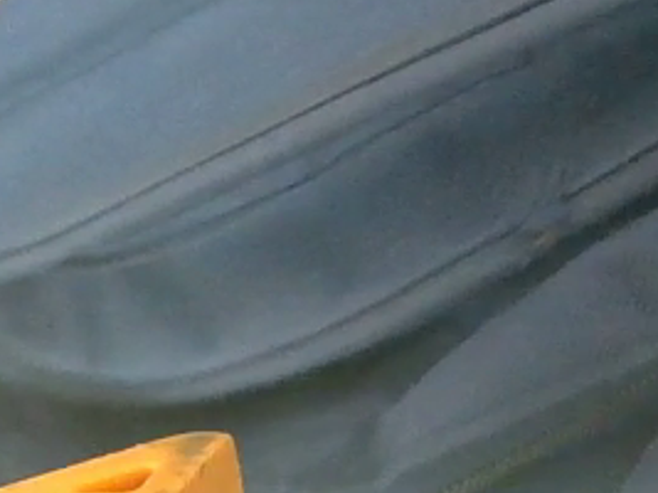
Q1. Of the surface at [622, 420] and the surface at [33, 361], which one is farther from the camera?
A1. surface at [33, 361]

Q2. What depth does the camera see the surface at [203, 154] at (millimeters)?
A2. 157

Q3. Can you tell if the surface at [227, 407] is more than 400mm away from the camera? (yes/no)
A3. no

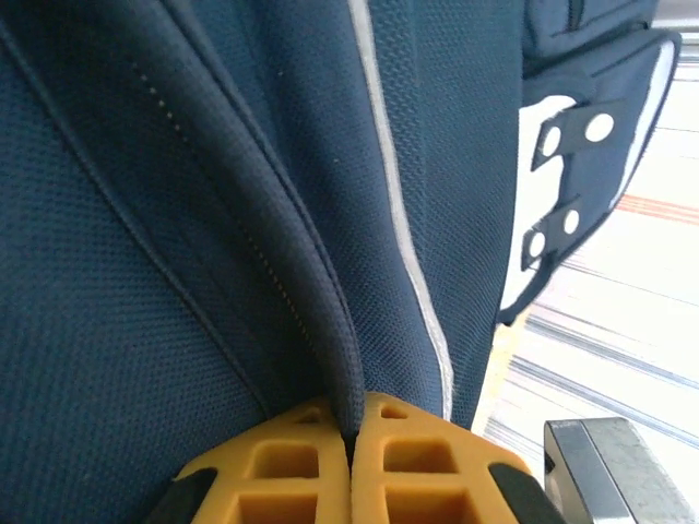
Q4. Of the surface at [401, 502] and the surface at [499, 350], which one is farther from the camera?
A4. surface at [499, 350]

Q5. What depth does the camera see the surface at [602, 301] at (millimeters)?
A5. 651

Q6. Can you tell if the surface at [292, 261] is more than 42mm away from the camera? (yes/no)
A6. yes

